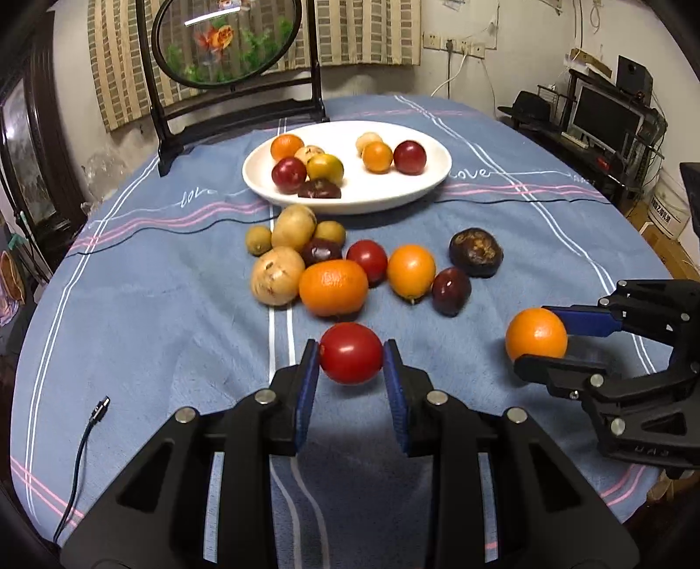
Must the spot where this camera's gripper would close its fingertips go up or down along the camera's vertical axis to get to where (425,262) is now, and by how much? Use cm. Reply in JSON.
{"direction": "up", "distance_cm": 4.5}

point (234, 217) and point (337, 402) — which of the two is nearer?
point (337, 402)

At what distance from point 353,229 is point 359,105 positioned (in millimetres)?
476

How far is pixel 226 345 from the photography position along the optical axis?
16.5 centimetres

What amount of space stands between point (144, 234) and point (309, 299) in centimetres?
25.1

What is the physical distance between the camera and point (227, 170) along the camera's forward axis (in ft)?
1.149

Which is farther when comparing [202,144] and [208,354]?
[202,144]

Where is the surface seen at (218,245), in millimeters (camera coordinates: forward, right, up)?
(239, -128, 31)

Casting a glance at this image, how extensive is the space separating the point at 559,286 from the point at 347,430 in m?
0.211

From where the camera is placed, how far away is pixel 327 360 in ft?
0.377

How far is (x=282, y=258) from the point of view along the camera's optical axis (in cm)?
18.2

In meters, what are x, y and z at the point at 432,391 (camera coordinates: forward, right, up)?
(0.081, 0.028, -0.038)

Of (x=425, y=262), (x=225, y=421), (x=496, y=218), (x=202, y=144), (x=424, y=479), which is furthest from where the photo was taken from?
(x=202, y=144)

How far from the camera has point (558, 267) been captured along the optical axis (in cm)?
20.0

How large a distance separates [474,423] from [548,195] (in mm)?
356

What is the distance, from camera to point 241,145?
42.3cm

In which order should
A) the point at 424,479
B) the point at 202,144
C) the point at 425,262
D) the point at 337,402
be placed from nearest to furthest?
the point at 424,479 < the point at 337,402 < the point at 425,262 < the point at 202,144

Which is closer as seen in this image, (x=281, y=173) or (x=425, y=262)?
(x=425, y=262)

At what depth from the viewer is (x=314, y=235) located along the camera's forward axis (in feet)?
0.716

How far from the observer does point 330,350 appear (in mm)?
115

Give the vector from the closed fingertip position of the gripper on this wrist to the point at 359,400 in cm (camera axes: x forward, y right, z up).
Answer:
(1.1, 0.6, -3.5)

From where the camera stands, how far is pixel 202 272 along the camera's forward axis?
0.211m

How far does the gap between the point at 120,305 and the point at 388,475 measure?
0.268 metres

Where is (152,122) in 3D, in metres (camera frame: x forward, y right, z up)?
(0.836, -0.919, 0.721)

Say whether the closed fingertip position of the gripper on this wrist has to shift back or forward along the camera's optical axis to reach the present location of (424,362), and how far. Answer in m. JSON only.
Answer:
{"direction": "forward", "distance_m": 0.026}

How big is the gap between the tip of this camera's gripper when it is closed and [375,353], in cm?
1.9

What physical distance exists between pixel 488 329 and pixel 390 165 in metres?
0.222
